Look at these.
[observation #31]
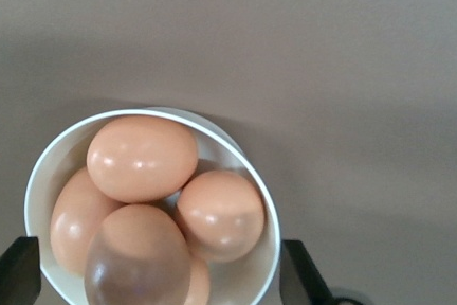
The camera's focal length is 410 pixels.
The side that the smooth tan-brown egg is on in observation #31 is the left.
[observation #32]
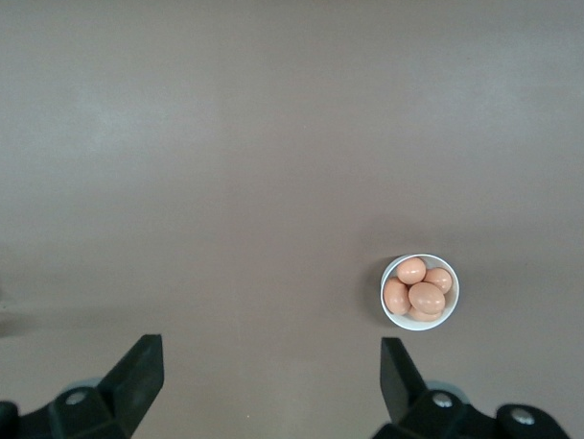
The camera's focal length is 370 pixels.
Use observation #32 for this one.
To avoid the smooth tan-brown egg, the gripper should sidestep left.
